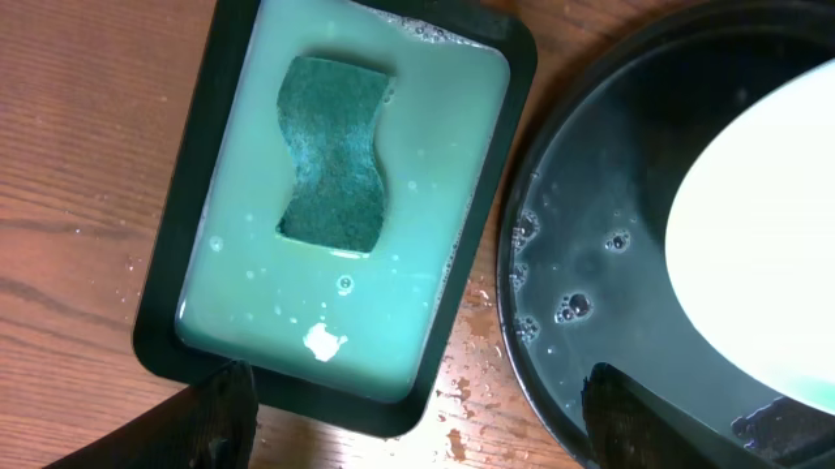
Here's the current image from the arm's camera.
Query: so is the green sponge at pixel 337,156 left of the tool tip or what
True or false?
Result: True.
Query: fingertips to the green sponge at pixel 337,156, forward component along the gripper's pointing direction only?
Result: Around 18.4 centimetres.
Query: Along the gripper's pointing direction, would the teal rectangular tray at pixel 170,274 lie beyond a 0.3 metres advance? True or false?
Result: False.
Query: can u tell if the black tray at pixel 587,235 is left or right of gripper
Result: Right.
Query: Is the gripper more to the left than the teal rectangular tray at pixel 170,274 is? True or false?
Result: False.
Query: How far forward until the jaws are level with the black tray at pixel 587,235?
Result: Around 19.6 centimetres.
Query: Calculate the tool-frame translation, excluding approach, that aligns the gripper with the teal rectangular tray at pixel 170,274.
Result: Left 16.3 centimetres, then down 7.1 centimetres.
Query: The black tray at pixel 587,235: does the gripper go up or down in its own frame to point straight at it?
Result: Down.
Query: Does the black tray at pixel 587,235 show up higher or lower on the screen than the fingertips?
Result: Higher.
